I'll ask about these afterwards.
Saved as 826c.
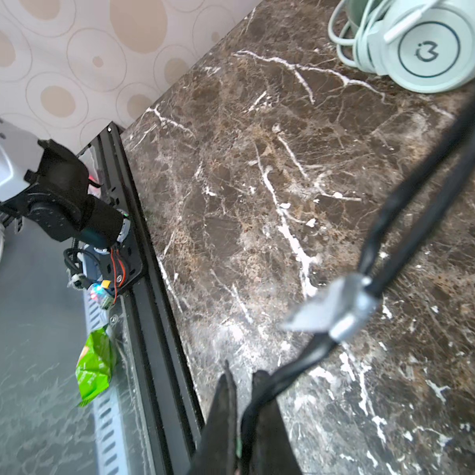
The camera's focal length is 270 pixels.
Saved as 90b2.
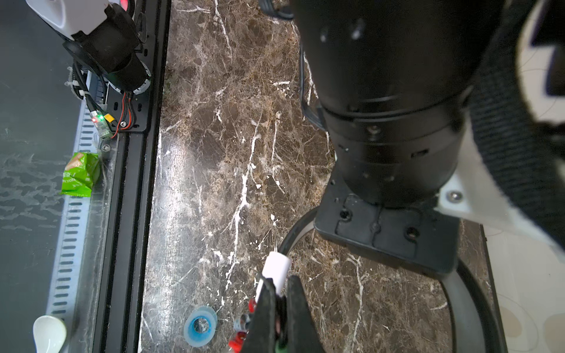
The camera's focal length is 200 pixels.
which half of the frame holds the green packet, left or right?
left
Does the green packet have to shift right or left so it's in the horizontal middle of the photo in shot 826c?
right
